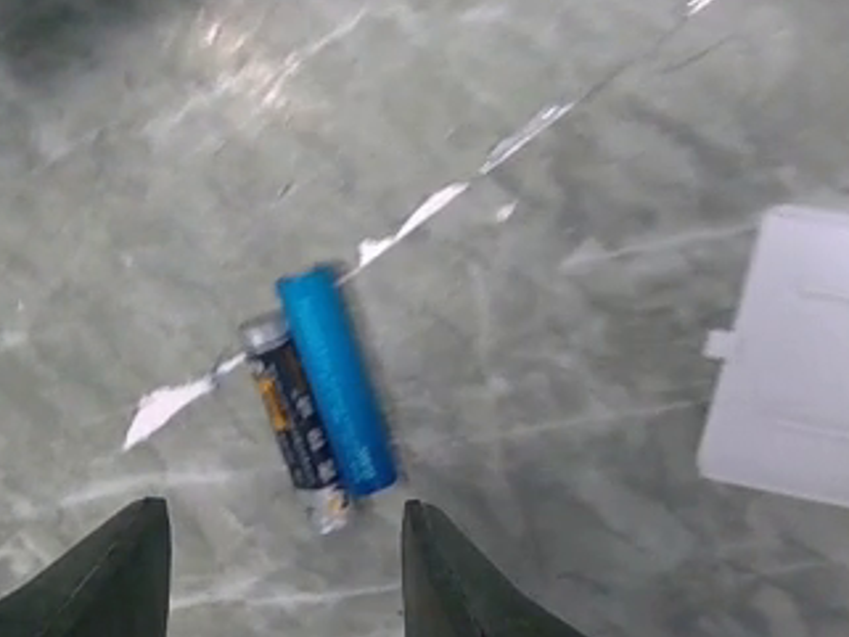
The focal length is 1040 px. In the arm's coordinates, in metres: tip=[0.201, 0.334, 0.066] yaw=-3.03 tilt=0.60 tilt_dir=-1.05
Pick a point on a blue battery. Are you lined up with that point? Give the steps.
Blue battery: pixel (316, 313)
Spot straight below the gripper: (352, 423)
Error right in the image: about -0.007 m
Error up in the image: about 0.020 m
Image right, in the arm's axes = (cos(yaw), sin(yaw)) = (cos(-3.03), sin(-3.03)) = (-0.994, -0.111)
Image up, in the arm's axes = (-sin(yaw), cos(yaw)) = (0.111, -0.994)
Move = error right * image right + error up * image up = -0.007 * (-0.994, -0.111) + 0.020 * (0.111, -0.994) = (0.009, -0.019) m
New position = tip + move = (0.201, 0.334) + (0.009, -0.019) = (0.210, 0.315) m
Distance to move = sqrt(0.009^2 + (-0.019)^2) = 0.021 m
Lined up (within 0.02 m)? 0.021 >= 0.02, so no
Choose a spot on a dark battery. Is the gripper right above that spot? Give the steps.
Dark battery: pixel (271, 350)
Spot straight below the gripper: (352, 423)
Error right in the image: about -0.016 m
Error up in the image: about 0.011 m
Image right, in the arm's axes = (cos(yaw), sin(yaw)) = (cos(-3.03), sin(-3.03)) = (-0.994, -0.111)
Image up, in the arm's axes = (-sin(yaw), cos(yaw)) = (0.111, -0.994)
Move = error right * image right + error up * image up = -0.016 * (-0.994, -0.111) + 0.011 * (0.111, -0.994) = (0.017, -0.009) m
New position = tip + move = (0.201, 0.334) + (0.017, -0.009) = (0.218, 0.325) m
Distance to move = sqrt(0.017^2 + (-0.009)^2) = 0.019 m
Lined up (within 0.02 m)? 0.019 < 0.02, so yes
